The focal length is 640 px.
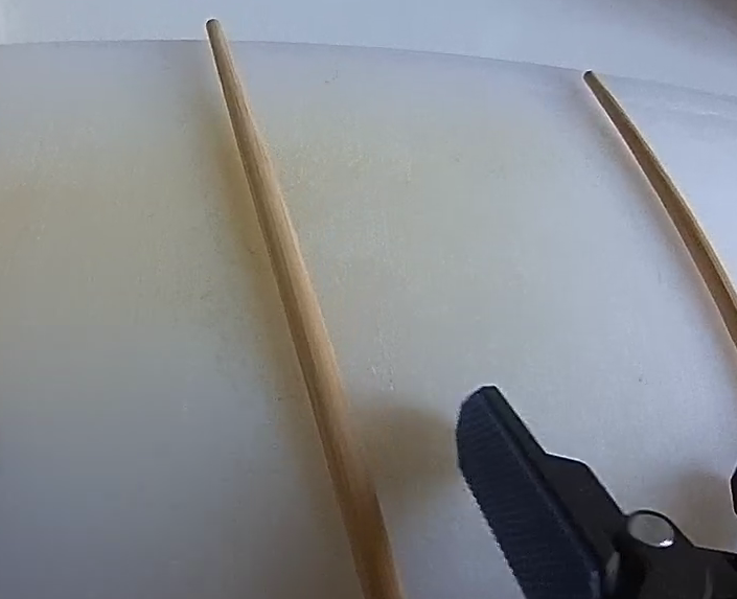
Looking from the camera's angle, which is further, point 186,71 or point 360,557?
point 186,71

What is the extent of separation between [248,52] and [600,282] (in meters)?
0.120

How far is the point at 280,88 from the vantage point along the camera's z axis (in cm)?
17.3

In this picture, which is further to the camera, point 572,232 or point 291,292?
point 572,232

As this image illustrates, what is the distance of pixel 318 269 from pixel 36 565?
8.6 cm

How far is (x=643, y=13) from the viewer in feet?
0.879

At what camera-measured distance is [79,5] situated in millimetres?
197

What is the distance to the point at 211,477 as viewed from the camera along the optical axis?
4.52 inches

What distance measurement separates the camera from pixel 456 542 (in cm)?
11.7

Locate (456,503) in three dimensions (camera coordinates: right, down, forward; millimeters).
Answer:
(18, 40, 121)

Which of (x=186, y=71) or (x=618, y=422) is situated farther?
(x=186, y=71)

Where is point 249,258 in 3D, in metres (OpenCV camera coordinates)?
(-0.026, -0.009, 0.141)

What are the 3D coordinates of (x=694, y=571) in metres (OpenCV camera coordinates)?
(0.043, 0.035, 0.069)

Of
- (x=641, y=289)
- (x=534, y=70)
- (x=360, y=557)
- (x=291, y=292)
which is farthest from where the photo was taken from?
(x=534, y=70)

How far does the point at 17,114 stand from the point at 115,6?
73mm

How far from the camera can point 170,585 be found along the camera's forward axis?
10.3 cm

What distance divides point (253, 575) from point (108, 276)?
0.071m

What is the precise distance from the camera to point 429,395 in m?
0.132

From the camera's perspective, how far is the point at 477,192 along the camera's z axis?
165mm

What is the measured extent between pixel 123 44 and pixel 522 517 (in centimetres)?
16.9

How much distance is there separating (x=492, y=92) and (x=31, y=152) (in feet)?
0.447

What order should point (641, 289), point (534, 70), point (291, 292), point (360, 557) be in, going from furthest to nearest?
point (534, 70)
point (641, 289)
point (291, 292)
point (360, 557)

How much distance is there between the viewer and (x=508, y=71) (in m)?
0.198
